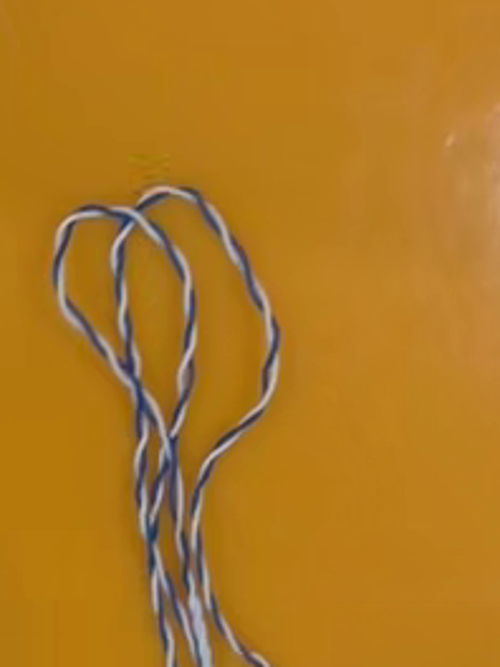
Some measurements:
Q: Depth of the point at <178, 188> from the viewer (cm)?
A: 20.1 centimeters
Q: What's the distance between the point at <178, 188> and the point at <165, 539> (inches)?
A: 2.8 inches
